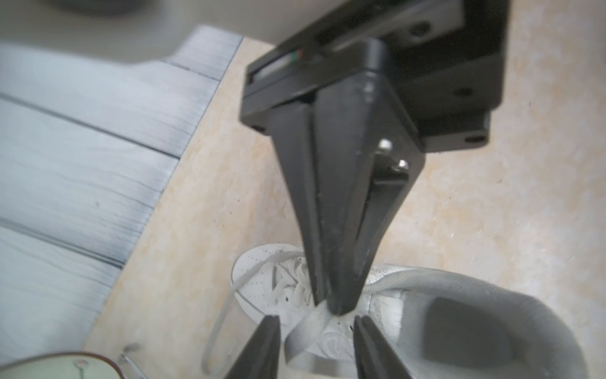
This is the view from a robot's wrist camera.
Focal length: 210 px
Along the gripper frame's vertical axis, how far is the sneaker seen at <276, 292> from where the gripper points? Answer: 75 mm down
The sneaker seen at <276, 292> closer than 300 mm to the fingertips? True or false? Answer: true
